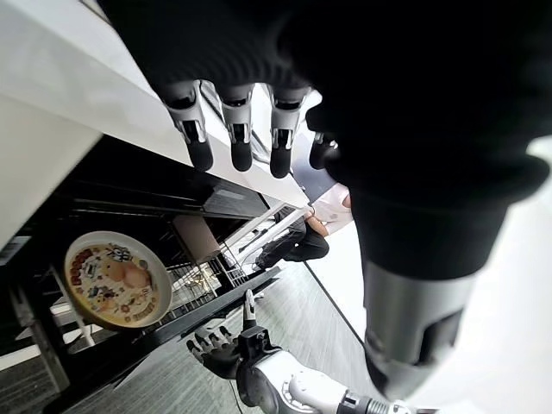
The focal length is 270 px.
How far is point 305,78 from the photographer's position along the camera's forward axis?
61 mm

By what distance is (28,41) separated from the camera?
107 millimetres

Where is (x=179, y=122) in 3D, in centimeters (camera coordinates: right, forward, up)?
(-5.1, 13.8, 5.1)

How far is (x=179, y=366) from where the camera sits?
0.98 m

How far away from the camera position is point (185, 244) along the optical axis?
610 millimetres

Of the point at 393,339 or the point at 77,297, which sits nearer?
the point at 393,339

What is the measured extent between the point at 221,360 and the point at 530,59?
44.2cm

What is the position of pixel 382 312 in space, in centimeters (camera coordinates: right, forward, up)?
(2.8, 7.2, -2.4)

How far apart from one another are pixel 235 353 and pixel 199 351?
0.203ft

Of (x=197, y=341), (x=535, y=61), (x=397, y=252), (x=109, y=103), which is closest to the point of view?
(x=535, y=61)

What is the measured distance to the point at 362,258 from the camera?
0.07 metres

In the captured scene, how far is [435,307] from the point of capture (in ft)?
0.21

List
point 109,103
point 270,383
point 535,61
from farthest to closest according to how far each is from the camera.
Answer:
point 270,383, point 109,103, point 535,61

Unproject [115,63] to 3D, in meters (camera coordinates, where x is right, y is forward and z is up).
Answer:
(-0.084, 0.139, 0.082)

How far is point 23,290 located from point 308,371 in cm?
38.6

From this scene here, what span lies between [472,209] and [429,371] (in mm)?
54

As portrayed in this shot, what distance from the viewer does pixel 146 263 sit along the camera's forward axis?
1.801ft

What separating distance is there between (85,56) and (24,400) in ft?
2.65

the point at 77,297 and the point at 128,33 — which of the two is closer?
the point at 128,33

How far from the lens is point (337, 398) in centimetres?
32.2

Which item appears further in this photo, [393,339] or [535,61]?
[393,339]

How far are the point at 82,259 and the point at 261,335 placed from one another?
1.023 feet

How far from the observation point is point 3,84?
121mm
